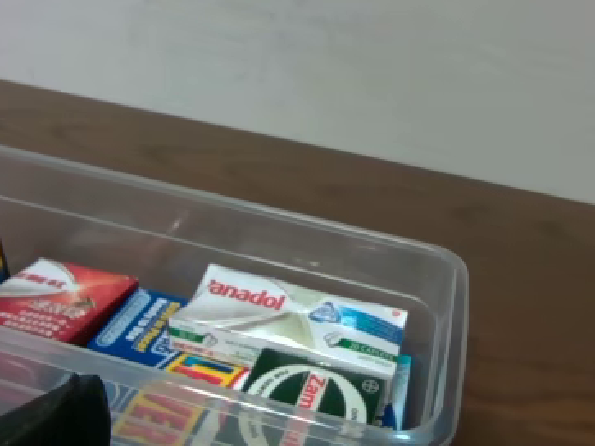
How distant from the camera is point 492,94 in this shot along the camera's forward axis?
54.5 cm

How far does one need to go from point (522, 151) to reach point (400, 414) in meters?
0.41

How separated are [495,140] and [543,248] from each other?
148 millimetres

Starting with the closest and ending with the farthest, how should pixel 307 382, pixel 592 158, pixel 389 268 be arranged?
1. pixel 307 382
2. pixel 389 268
3. pixel 592 158

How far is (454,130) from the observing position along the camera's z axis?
1.889 ft

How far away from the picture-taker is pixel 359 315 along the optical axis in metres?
0.30

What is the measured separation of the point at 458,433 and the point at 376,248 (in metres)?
0.12

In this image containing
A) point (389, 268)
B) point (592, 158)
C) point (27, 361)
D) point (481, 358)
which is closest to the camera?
point (27, 361)

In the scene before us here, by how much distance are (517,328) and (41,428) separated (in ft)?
1.17

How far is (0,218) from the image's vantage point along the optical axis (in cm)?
36.2

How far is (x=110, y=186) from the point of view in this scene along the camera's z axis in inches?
13.06

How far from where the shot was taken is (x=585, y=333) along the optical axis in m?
0.37

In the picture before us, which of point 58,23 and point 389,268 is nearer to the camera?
point 389,268

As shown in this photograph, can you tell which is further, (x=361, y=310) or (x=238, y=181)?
(x=238, y=181)

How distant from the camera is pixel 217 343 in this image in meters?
0.29

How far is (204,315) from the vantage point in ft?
0.99

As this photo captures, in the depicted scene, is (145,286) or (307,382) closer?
(307,382)

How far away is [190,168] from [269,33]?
0.17 metres

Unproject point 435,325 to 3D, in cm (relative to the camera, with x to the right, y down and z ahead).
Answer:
(7.6, 5.6, 28.4)

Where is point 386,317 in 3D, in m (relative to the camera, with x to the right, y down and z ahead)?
(0.050, 0.053, 0.296)

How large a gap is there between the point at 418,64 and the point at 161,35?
300 millimetres

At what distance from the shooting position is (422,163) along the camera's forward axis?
60.6cm

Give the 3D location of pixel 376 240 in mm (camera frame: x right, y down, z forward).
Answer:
(44, 10, 292)
